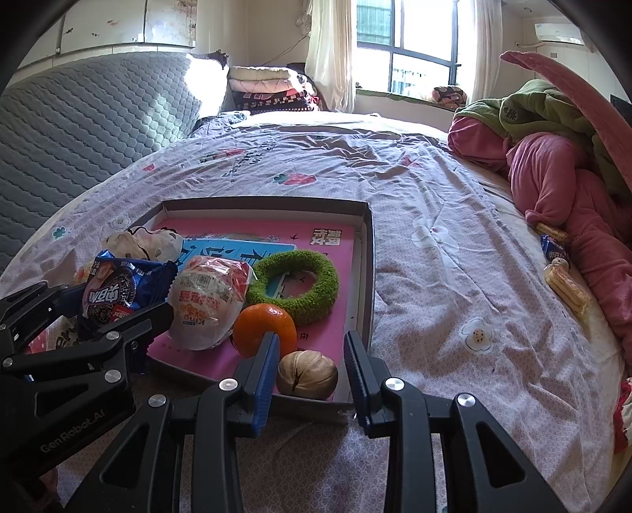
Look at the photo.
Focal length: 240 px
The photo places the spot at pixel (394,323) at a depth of 17.3 centimetres.
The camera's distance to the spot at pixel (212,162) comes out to 49.0 centimetres.
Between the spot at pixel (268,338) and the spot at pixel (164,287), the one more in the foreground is the spot at pixel (268,338).
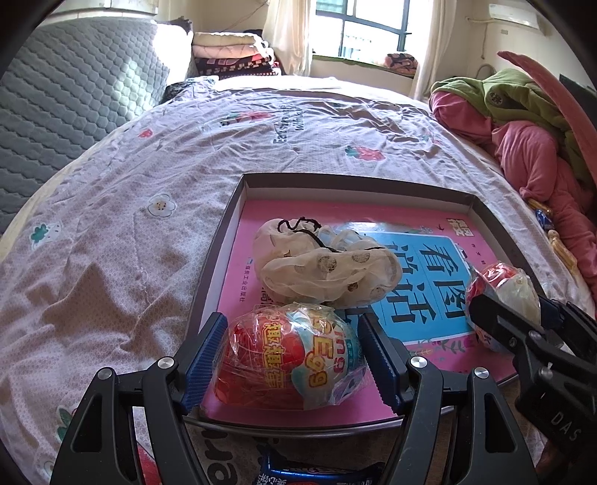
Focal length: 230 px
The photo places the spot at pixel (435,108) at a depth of 64.8 centimetres.
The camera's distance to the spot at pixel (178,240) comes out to 19.4 centimetres.
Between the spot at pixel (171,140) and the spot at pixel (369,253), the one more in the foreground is the spot at pixel (369,253).
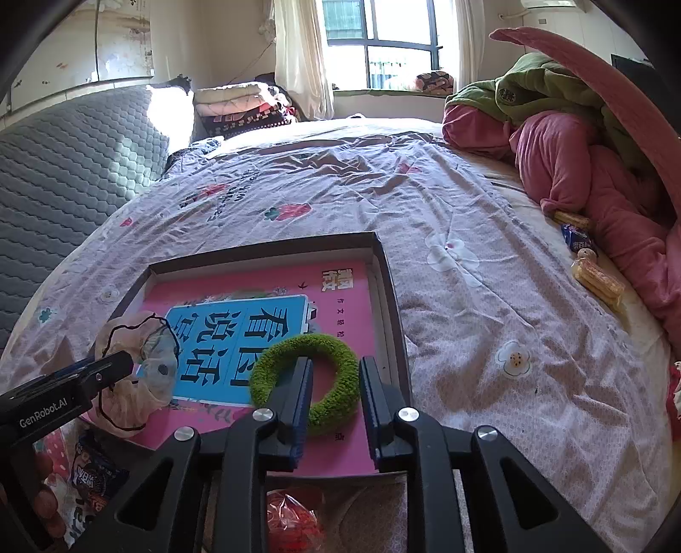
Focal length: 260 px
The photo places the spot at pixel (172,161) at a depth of 97.4 centimetres.
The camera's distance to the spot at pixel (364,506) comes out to 11.4 centimetres.
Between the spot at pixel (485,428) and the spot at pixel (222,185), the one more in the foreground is the spot at pixel (485,428).
